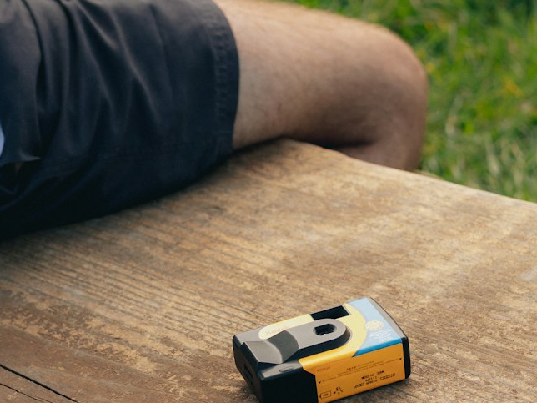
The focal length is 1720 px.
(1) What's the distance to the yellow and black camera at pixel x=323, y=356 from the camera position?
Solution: 1.059 m
